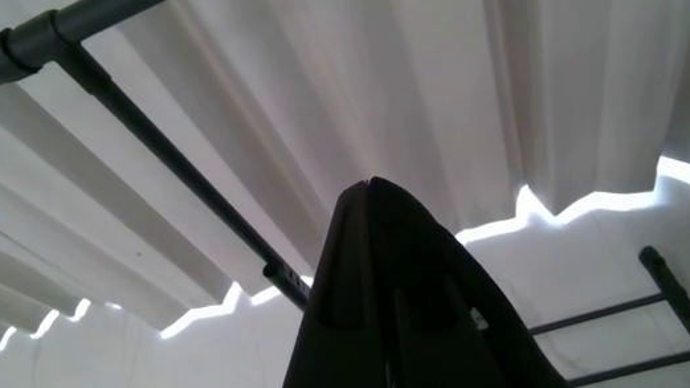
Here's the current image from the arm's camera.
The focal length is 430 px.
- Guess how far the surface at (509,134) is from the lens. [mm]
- 1053 mm from the camera.
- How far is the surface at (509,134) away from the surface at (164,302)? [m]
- It comes to 1.170 m.
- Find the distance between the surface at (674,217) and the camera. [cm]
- About 116.8 cm from the camera.
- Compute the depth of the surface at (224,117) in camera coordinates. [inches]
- It's about 35.9 in away.
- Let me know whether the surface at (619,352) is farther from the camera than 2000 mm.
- no
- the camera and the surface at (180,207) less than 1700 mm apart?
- yes
